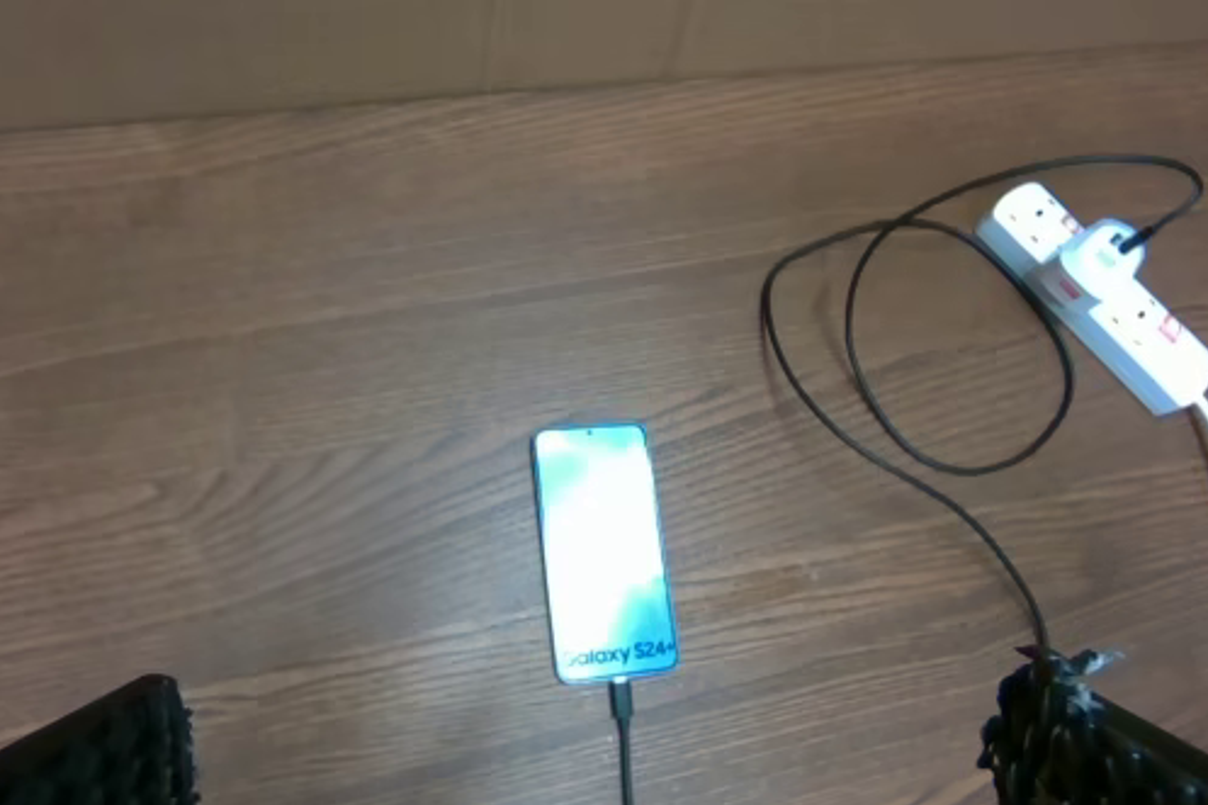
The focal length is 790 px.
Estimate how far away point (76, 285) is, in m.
0.49
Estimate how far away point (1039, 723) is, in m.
0.08
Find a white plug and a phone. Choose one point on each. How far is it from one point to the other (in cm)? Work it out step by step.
White plug: at (1063, 256), depth ≈ 56.8 cm
Phone: at (599, 514), depth ≈ 50.0 cm
Difference in the image plane ≈ 38.4 cm
Depth difference = 56.8 - 50.0 = 6.8 cm
Straight-line distance = √(difference in the image plane² + depth difference²) = √(38.4² + 6.8²) = 39.0 cm
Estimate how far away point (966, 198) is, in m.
0.63
